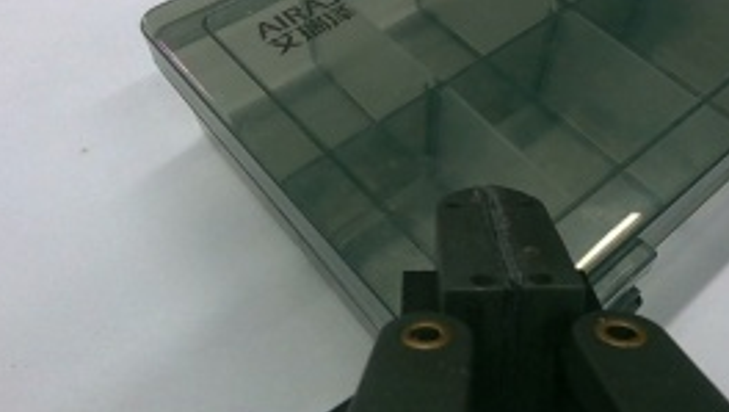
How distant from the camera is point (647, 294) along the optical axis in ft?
0.540

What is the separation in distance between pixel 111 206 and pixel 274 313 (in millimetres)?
65

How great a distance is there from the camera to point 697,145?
0.462ft

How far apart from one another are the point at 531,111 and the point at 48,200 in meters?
0.157

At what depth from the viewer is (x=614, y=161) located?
0.187m

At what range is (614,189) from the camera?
0.138m

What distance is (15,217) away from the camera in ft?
0.637

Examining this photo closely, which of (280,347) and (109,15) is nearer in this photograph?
(280,347)

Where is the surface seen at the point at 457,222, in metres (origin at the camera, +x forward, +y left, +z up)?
(0.097, -0.015, -0.003)

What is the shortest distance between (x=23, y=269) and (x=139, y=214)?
0.111 ft

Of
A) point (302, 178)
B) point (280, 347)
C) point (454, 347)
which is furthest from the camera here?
point (280, 347)

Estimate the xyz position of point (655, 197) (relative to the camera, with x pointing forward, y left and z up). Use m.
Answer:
(0.134, -0.068, 0.002)

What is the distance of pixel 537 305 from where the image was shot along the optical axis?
76mm

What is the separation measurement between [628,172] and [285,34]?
101mm

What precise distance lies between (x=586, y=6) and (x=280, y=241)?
0.118m

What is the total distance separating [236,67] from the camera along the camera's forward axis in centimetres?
16.5

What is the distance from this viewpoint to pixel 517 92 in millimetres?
188

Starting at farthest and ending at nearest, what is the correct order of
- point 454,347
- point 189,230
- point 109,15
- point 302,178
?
point 109,15, point 189,230, point 302,178, point 454,347

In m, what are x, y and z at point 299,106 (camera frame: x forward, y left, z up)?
(0.158, 0.016, 0.026)

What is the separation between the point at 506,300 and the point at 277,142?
0.291 feet

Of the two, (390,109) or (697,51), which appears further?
(697,51)

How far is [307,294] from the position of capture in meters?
0.174

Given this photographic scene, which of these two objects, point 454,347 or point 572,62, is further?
point 572,62
